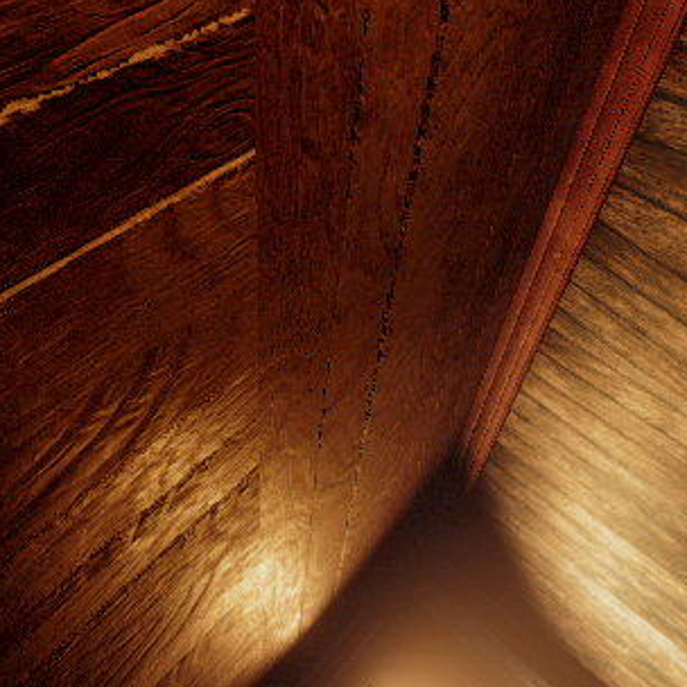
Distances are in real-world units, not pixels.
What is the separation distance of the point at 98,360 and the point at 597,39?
2.09m

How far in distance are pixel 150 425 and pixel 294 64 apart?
87 centimetres

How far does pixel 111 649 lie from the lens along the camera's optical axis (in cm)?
229

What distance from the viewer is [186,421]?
1794 mm

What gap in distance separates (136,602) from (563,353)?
101 inches

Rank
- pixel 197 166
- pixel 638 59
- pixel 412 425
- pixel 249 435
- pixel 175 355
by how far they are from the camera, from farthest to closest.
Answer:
1. pixel 412 425
2. pixel 638 59
3. pixel 249 435
4. pixel 175 355
5. pixel 197 166

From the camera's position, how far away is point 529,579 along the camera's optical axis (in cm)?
555

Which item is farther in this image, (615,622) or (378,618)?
(378,618)

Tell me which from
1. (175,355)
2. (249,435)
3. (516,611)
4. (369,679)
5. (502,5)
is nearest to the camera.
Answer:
(175,355)

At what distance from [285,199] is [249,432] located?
0.83 metres

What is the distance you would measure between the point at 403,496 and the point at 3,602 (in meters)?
3.09

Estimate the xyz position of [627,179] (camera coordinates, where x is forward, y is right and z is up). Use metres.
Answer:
(3.03, 1.20, 0.70)

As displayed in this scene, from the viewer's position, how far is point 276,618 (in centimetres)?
375

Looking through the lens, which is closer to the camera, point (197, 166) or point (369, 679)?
point (197, 166)

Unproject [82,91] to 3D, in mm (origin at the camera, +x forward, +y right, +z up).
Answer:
(971, -367, 356)

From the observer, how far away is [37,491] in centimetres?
148

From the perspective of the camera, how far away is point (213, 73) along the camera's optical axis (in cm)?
114

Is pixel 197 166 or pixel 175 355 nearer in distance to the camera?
pixel 197 166

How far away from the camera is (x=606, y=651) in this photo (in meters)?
5.40

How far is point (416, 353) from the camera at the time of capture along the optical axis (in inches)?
118

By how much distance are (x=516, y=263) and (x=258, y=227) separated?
7.01 feet

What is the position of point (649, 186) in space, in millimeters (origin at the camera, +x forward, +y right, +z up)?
(2979, 1267, 664)

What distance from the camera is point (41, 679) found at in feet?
6.65
